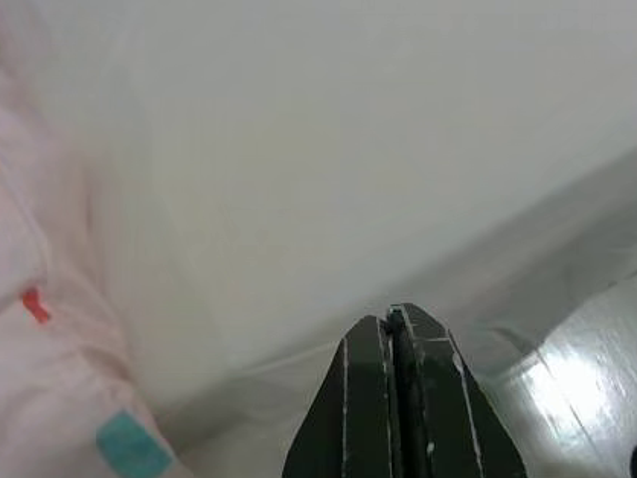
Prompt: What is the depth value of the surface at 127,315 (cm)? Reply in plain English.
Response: About 30.7 cm.

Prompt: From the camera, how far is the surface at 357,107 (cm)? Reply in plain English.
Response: About 32.6 cm from the camera.

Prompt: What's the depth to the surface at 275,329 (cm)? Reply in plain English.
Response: Estimated at 29.7 cm.

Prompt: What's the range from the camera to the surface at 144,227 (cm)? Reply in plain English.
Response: Roughly 32.5 cm.

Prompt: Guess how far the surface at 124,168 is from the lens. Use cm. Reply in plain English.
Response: I'd say 34.0 cm.

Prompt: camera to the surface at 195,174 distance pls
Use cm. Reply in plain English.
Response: It's about 33.0 cm away.

